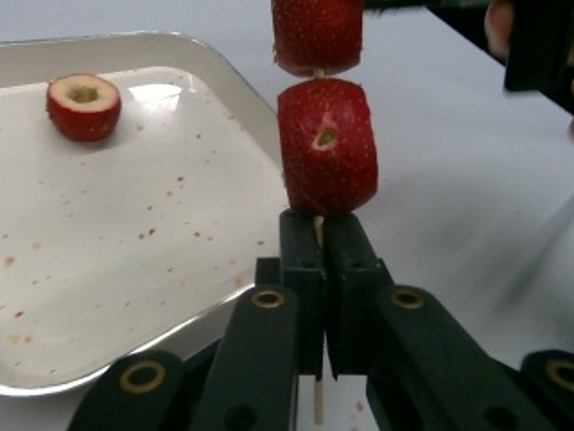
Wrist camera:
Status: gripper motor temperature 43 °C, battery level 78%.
**Question:** Estimate the camera's range to the spot at pixel (291, 327). Round it. Answer in a sentence.
**Answer:** The range from the camera to the spot at pixel (291, 327) is 6 centimetres.

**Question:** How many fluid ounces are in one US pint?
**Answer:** 16 fluid ounces

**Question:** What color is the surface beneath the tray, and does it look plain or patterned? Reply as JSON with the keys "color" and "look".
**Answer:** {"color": "pale grey-white", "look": "plain"}

**Question:** Is the spot at pixel (268, 239) farther from the camera than the spot at pixel (151, 273)? (Y/N)
**Answer:** Y

**Question:** What's the camera's distance to the tray at (191, 47)? Round it. Answer in a sentence.
**Answer:** The tray at (191, 47) appears at a camera distance of 21 centimetres.

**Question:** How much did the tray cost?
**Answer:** The photo doesn't show what the tray cost, so I can't tell.

**Question:** Say how far the spot at pixel (291, 327) is from the tray at (191, 47). Round it. Answer in a sentence.
**Answer:** The segment joining the spot at pixel (291, 327) and the tray at (191, 47) has a length of 20 centimetres.

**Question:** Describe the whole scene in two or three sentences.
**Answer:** A dark gripper holds a thin wooden stick threaded through two red-skinned pieces that look like fruit. To the left, a shallow white tray with a shiny rim holds one more red piece with a hollow in its pale top, along with scattered crumbs. Another dark tool and part of a hand are visible at the upper right.

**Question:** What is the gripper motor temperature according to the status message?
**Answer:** The gripper motor temperature is 43 °C.

